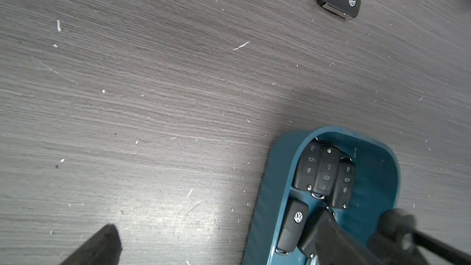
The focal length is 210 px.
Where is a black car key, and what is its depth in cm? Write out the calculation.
Position in the image: (296, 214)
Opposite edges: (284, 254), (299, 201)
Size in pixels = √((299 - 284)² + (254 - 201)²) = 55 px
Real size ≈ 6.6 cm
Distance from the camera = focal length · real size / size in pixels = 210 · 6.6 / 55 = 25.2 cm
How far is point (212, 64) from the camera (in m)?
0.246
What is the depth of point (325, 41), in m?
0.296
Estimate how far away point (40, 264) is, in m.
0.202
